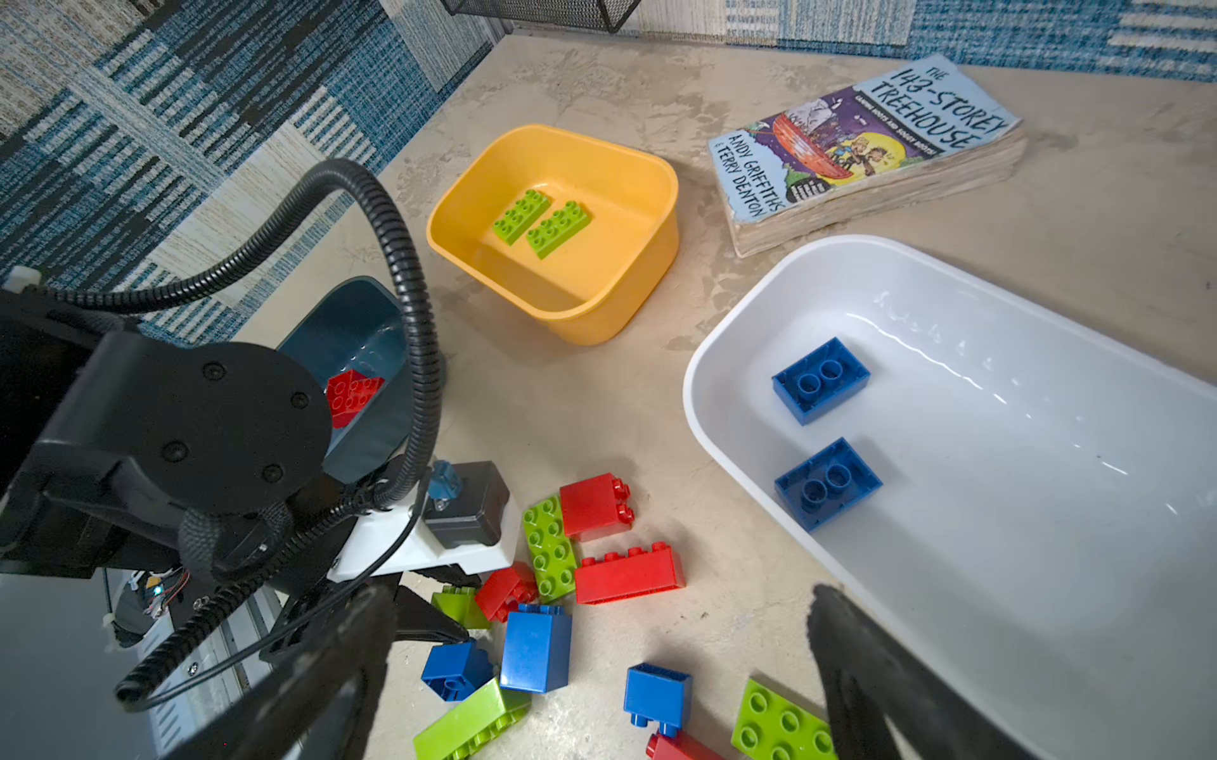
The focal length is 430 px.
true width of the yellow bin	175 mm.
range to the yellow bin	433 mm.
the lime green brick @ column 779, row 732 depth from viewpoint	229 mm.
